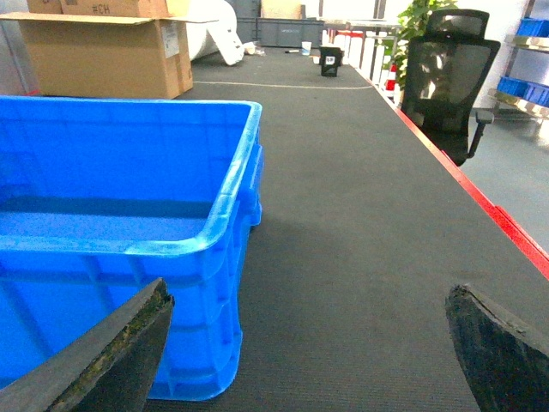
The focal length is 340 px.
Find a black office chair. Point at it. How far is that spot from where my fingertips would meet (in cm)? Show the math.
Where the fingertips would meet: at (311, 290), depth ≈ 10.1 cm
Black office chair: at (445, 76), depth ≈ 203.9 cm
Ahead = object depth - fingertip depth = 203.9 - 10.1 = 193.8 cm
Right of the fingertips ≈ 97.6 cm
Down from the fingertips ≈ -83.6 cm
Straight-line distance = √(ahead² + right² + down²) = √(193.8² + 97.6² + (-83.6)²) = 232.5 cm
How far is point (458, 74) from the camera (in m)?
2.007
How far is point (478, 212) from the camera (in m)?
0.580
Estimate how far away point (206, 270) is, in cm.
21.5
